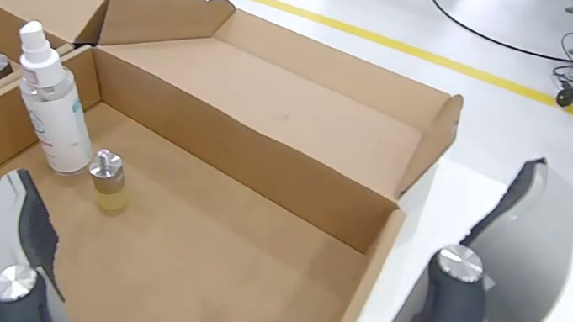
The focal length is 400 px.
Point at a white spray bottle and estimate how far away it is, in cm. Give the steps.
Location: (53, 113)
Opposite edges: (24, 106), (77, 90)
Apparent span = √((77 − 24)² + (106 − 90)²) = 55 px
Actual span ≈ 4.1 cm
Depth = focal length × actual span / apparent span = 400 × 4.1 / 55 = 29.8 cm
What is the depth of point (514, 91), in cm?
165.9
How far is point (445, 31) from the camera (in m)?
2.009
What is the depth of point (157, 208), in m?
0.351
